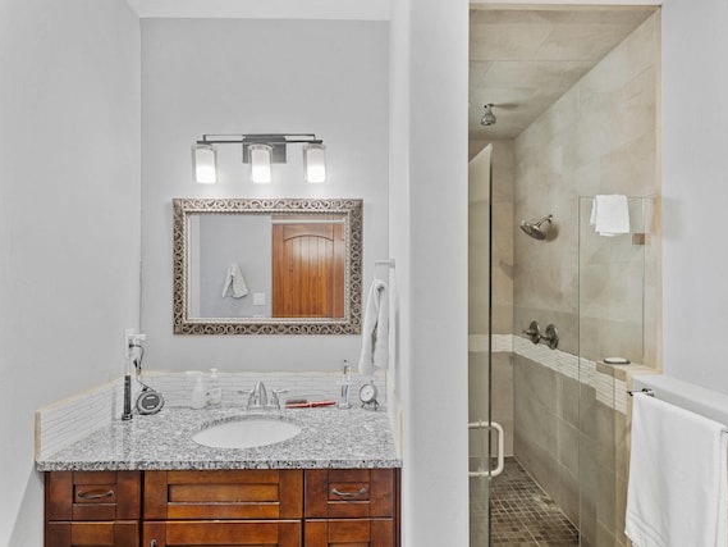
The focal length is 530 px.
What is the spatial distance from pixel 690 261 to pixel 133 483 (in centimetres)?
208

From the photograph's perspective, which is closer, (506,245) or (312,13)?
(312,13)

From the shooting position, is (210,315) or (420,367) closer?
(420,367)

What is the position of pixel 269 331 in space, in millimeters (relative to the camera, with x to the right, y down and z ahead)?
(-454, 276, 2536)

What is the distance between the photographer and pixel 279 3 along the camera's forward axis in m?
2.41

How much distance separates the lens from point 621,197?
83.8 inches

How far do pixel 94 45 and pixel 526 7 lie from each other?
1736 millimetres

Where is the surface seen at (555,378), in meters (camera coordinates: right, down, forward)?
(1.06, 0.58, 2.92)

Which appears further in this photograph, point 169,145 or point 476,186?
point 169,145

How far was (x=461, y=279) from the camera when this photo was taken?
5.21ft

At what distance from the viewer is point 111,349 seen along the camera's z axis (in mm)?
2283

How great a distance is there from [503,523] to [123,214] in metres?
2.42

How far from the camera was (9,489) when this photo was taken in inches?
65.0

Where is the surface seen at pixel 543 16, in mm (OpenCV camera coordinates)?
(721, -1035, 2126)

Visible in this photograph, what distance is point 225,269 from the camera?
253 cm

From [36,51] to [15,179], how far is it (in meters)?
0.47

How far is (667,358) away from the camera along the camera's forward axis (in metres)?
2.02

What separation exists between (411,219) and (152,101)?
1.64 meters

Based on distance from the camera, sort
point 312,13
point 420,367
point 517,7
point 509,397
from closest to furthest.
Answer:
1. point 420,367
2. point 517,7
3. point 312,13
4. point 509,397

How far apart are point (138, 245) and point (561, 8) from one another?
2106 millimetres

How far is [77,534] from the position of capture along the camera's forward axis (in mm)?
1815

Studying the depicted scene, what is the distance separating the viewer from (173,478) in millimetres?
1801

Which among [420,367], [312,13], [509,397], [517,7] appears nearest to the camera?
[420,367]
